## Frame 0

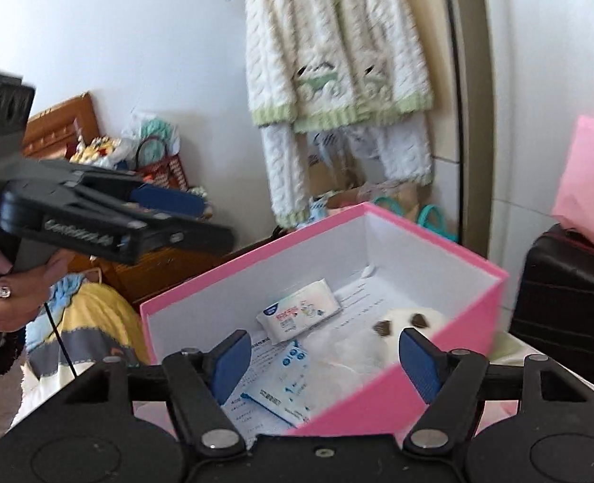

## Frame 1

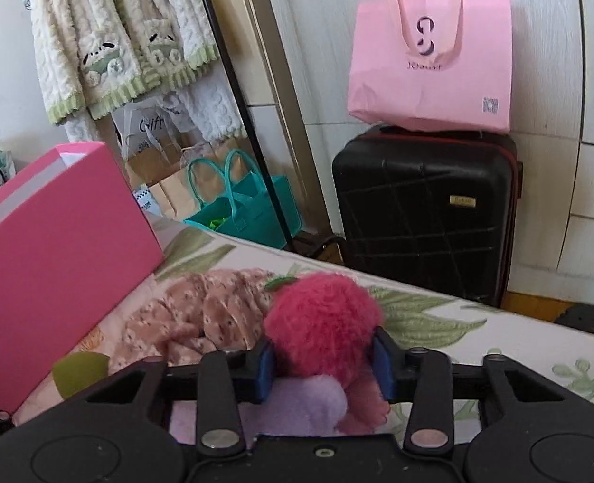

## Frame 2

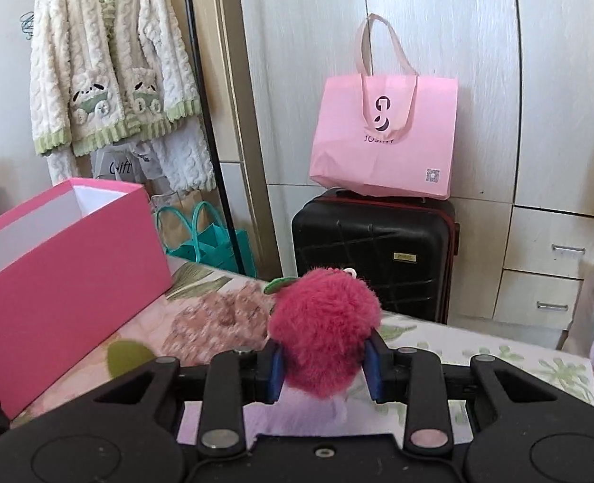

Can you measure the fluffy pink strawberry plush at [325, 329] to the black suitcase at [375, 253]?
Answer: 628 mm.
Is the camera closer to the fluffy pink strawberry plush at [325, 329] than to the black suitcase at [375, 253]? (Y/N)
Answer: Y.
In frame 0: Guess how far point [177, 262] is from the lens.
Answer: 1201 mm.
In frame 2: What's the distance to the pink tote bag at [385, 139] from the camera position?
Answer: 708 mm.
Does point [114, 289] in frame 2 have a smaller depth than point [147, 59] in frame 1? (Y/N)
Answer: Y.
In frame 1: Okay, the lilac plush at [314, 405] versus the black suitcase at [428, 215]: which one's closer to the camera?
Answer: The lilac plush.
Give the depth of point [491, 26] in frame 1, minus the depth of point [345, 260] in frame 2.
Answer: -323 mm.
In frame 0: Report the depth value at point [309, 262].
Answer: 414 mm.
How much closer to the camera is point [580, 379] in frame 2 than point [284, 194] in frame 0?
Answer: 902 mm.
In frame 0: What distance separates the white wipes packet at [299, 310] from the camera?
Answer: 396 mm.
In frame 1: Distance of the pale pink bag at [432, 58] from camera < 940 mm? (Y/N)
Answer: Y.
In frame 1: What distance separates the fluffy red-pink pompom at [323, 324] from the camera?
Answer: 118 mm.
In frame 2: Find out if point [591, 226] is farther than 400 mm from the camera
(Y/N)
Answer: Y.
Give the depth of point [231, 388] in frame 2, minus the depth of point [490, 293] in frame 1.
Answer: -560 mm.
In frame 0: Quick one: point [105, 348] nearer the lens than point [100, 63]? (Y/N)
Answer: Y.
